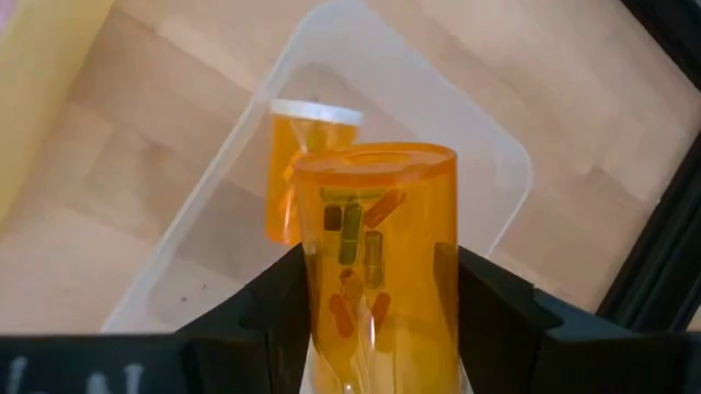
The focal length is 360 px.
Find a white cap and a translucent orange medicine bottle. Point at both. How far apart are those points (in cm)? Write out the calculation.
White cap: pixel (296, 108), depth: about 18.7 cm
Translucent orange medicine bottle: pixel (376, 187), depth: about 7.3 cm
Offset in the image plane: about 5.6 cm
Depth offset = 18.7 - 7.3 = 11.4 cm
Distance = sqrt(offset in the image plane^2 + depth offset^2) = sqrt(5.6^2 + 11.4^2) = 12.7 cm
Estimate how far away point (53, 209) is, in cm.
17.0
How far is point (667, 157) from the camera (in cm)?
28.4
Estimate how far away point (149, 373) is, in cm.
3.5
